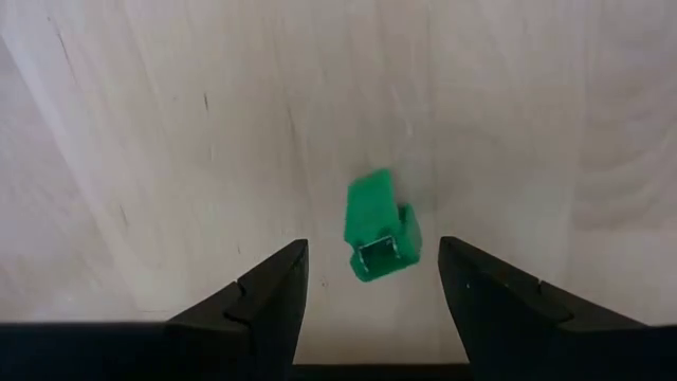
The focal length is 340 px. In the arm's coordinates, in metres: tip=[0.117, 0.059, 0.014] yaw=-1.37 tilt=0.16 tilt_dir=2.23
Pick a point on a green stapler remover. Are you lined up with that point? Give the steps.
Green stapler remover: at (380, 233)
Going straight down, the gripper lands at: (373, 250)
Gap right in the picture ≈ 0.002 m
Gap up in the picture ≈ 0.010 m
Picture right, in the arm's axes = (cos(yaw), sin(yaw)) = (cos(-1.37), sin(-1.37)) = (0.199, -0.980)
Picture up, in the arm's axes = (-sin(yaw), cos(yaw)) = (0.980, 0.199)
Move = gap right · picture right + gap up · picture up = 0.002 · (0.199, -0.980) + 0.010 · (0.980, 0.199) = (0.010, 0.000) m
New position = tip + move = (0.117, 0.059) + (0.010, 0.000) = (0.127, 0.059) m
Distance to move = √(0.010² + 0.000²) = 0.010 m
Lined up (within 0.02 m)? 0.010 < 0.02, so yes
